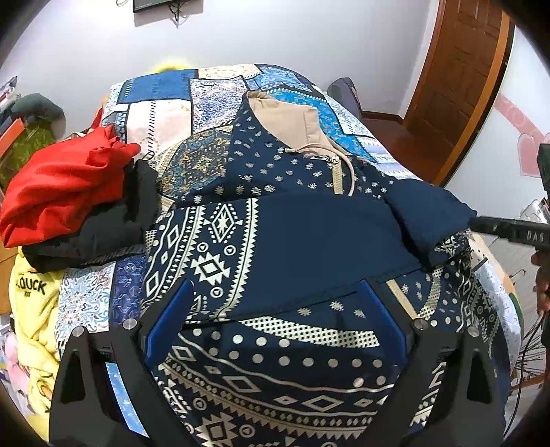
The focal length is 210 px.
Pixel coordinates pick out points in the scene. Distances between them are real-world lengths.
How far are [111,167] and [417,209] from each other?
42.9 centimetres

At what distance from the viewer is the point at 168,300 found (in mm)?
85

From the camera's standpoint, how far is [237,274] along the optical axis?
0.646ft

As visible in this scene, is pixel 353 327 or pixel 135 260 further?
pixel 135 260

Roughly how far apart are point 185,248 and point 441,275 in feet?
1.07

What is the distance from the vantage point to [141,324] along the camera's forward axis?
2.59 inches

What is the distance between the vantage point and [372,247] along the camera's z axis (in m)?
0.23

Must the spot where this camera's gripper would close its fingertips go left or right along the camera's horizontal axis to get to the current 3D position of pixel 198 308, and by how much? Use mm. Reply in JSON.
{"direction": "left", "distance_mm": 67}

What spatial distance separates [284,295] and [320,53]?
1.57m

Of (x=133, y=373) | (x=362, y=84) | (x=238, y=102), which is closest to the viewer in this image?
(x=133, y=373)

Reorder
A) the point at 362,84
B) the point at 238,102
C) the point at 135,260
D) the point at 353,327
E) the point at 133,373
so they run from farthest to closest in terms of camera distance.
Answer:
the point at 362,84 → the point at 238,102 → the point at 135,260 → the point at 353,327 → the point at 133,373

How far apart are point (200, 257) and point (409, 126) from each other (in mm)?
2262

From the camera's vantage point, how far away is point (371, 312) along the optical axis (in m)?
0.09

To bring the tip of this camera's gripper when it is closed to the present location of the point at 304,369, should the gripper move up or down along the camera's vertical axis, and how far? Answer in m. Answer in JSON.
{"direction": "down", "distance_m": 0.074}

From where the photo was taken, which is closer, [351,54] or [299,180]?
[299,180]

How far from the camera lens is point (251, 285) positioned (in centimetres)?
19.0

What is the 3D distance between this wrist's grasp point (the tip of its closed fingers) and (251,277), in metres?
0.07

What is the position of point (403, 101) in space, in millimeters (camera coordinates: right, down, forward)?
(1299, -1224, 1590)

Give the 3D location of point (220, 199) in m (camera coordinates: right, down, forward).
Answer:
(-0.065, -0.027, 0.249)

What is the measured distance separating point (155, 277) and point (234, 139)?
0.22m

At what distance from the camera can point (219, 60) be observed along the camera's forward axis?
981 mm

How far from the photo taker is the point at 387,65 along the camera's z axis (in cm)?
123.2

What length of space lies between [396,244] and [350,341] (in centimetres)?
15.1

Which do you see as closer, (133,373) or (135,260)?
(133,373)

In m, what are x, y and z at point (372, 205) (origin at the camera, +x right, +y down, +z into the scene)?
(0.136, -0.024, 0.274)

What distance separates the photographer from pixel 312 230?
0.23m

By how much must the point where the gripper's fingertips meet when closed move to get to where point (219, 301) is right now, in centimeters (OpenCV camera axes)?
(-4.9, 3.6, 4.5)
